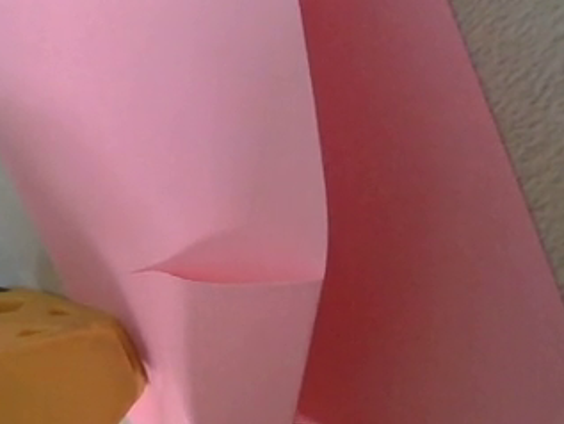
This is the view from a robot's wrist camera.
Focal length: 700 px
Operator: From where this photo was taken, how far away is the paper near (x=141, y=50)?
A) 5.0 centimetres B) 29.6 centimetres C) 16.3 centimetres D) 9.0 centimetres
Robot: D
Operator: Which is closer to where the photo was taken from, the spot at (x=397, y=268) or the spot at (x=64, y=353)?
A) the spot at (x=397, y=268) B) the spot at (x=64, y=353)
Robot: A
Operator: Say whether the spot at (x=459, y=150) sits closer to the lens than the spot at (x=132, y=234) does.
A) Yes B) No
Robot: A
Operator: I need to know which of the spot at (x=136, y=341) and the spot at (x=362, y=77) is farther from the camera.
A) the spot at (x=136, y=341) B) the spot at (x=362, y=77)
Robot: A
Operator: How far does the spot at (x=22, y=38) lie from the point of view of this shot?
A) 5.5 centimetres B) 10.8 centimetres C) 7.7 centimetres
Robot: B
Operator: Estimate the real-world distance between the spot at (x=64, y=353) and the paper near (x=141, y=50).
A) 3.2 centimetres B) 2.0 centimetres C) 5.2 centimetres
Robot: C
